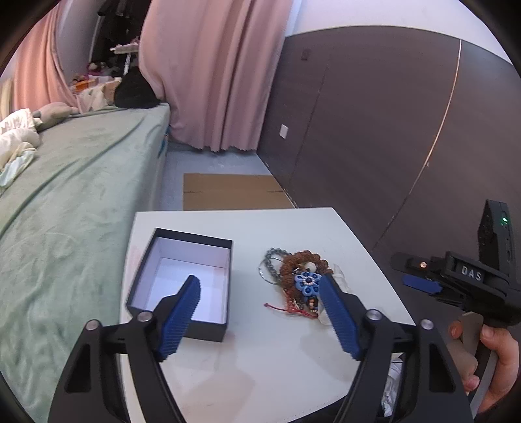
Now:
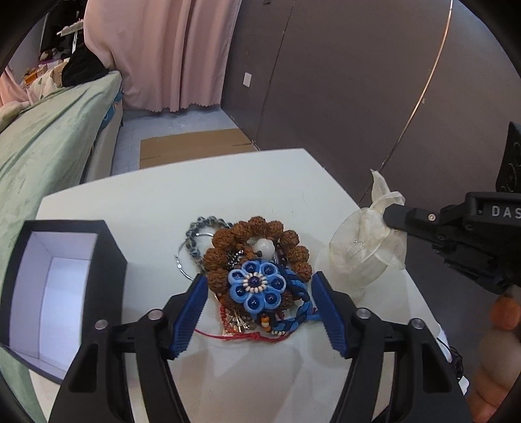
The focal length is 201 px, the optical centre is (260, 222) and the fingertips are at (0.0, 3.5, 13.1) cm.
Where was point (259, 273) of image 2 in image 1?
[310, 277]
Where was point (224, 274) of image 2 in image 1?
[292, 276]
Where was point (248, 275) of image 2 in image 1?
[305, 277]
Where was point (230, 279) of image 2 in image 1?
[296, 279]
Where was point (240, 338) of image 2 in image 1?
[295, 313]
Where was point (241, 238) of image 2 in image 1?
[299, 260]
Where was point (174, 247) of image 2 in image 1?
[256, 263]
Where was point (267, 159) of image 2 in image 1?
[305, 215]
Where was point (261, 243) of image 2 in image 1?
[309, 264]
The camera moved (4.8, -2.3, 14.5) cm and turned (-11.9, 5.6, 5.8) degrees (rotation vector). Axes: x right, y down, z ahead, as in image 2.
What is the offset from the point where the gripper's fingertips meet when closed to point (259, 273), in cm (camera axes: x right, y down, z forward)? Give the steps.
Match in image 1: (310, 277)
Lens distortion: too large to triangulate
Depth ≈ 13.5 cm
Right of the camera = (x − centre x) × depth ÷ focal length = (259 − 260) × 13.5 ÷ 201 = -0.1 cm
Down from the camera = (y − centre y) × depth ÷ focal length = (273 − 222) × 13.5 ÷ 201 = 3.4 cm
Offset = (right, down, depth) − fingertips = (-0.1, 3.4, 13.5) − (0.0, 3.5, 13.1) = (-0.1, -0.1, 0.4) cm
If I closed now, would that point be between the fingertips? yes
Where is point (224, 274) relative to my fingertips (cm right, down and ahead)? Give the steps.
Match in image 1: (292, 276)
Lens distortion: too large to triangulate
Depth ≈ 14.0 cm
Right of the camera = (x − centre x) × depth ÷ focal length = (224 − 260) × 14.0 ÷ 201 = -2.5 cm
Down from the camera = (y − centre y) × depth ÷ focal length = (274 − 222) × 14.0 ÷ 201 = 3.6 cm
Offset = (right, down, depth) − fingertips = (-2.5, 3.6, 14.0) − (0.0, 3.5, 13.1) = (-2.5, 0.1, 0.9) cm
If I closed now, would that point be between the fingertips? maybe
